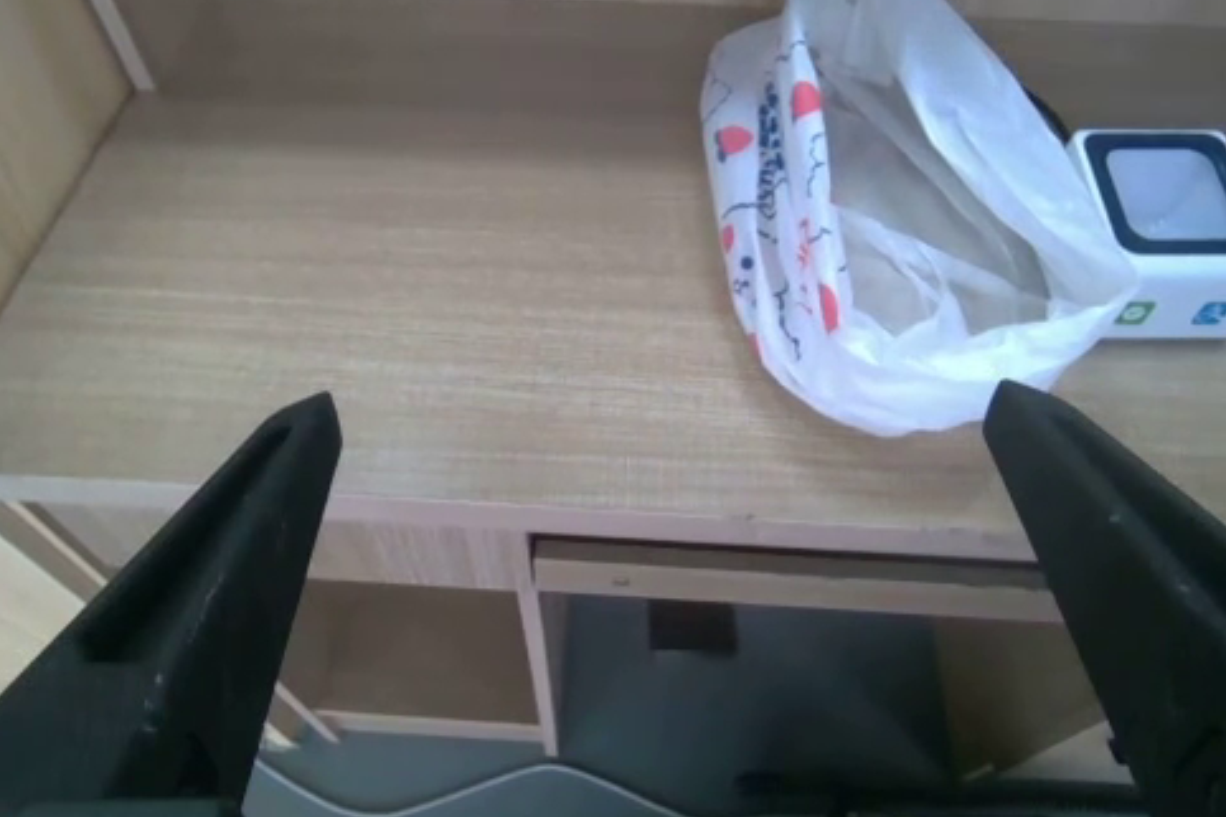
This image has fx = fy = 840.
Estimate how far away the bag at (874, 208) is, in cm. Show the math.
Physical size ≈ 20.1 cm
Opposite edges: (729, 288), (1041, 117)
Size in pixels = √((1041 - 729)² + (288 - 117)²) = 356 px
Depth = focal length × physical size / size in pixels = 840 × 20.1 / 356 = 47.4 cm
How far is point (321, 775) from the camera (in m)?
0.965
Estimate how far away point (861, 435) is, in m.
0.431
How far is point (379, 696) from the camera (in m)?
0.904
